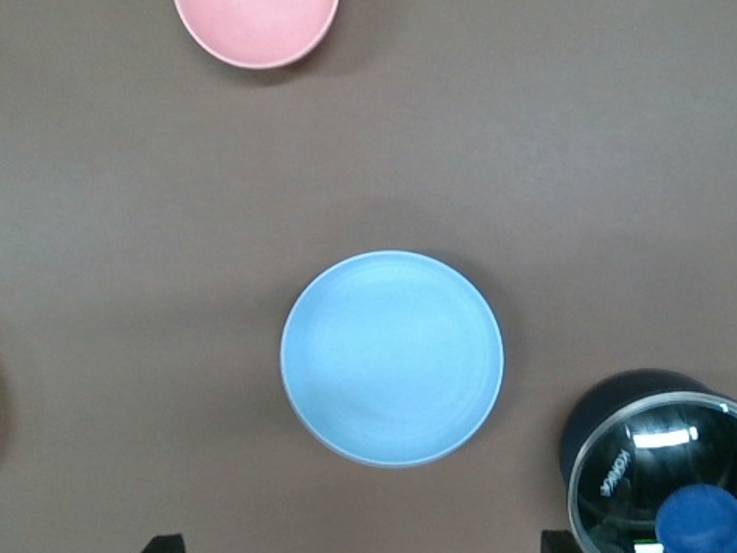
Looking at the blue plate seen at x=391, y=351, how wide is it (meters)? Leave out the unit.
0.200
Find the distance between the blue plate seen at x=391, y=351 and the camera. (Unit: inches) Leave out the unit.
21.9
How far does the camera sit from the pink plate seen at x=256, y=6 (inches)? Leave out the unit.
19.4
